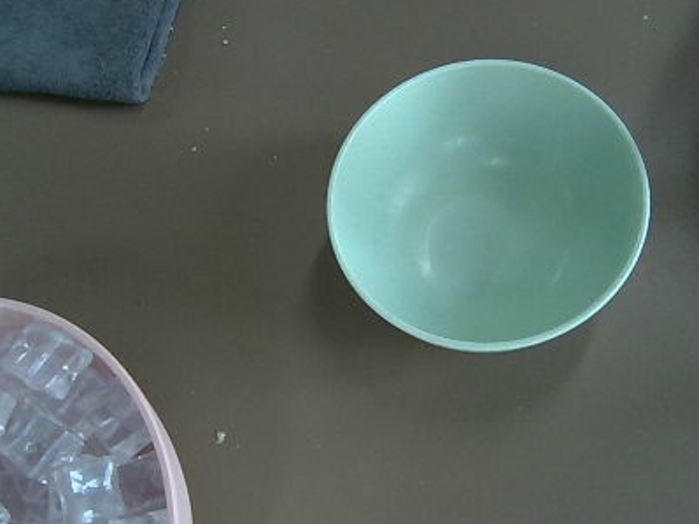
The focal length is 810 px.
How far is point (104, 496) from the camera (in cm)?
29.8
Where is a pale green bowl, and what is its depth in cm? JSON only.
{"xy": [486, 211], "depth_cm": 39.0}
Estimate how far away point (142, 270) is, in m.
0.421
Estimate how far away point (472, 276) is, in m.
0.383
